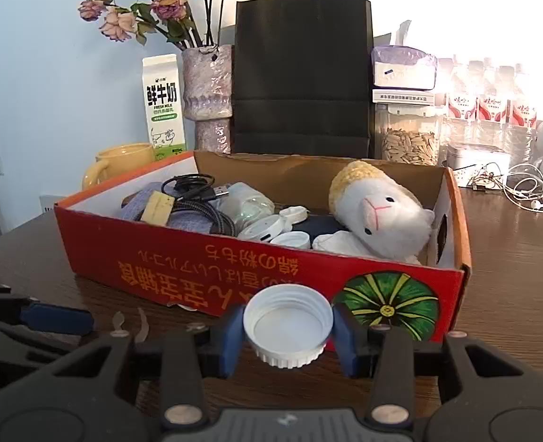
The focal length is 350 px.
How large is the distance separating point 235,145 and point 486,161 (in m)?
0.45

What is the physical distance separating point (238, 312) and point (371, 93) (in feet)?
1.68

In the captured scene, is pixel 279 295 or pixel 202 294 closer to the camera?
pixel 279 295

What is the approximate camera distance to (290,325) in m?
0.14

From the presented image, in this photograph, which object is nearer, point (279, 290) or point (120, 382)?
point (120, 382)

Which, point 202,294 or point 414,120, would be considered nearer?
point 202,294

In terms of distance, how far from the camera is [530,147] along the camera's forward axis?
1.682ft

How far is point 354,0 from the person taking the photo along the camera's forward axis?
1.583 ft

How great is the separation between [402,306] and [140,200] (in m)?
0.26

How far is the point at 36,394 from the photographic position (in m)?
0.05

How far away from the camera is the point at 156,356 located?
0.09m

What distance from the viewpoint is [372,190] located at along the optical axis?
0.830ft

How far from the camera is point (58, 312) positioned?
7.67 inches

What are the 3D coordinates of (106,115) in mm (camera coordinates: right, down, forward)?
(-479, -307, 908)

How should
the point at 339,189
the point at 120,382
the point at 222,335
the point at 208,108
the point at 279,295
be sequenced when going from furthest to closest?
the point at 208,108, the point at 339,189, the point at 279,295, the point at 222,335, the point at 120,382

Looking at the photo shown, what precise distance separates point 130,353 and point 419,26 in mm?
573

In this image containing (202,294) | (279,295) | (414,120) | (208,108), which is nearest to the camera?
(279,295)

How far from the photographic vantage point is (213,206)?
0.31 m

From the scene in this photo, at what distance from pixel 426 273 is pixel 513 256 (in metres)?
0.22

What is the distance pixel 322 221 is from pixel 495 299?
168 mm

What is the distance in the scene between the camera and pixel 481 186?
488 mm

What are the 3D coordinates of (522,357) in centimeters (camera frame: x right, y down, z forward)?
(16.2, 8.8, 17.1)

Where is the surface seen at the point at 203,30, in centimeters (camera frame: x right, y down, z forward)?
(-14.7, -40.1, 65.2)
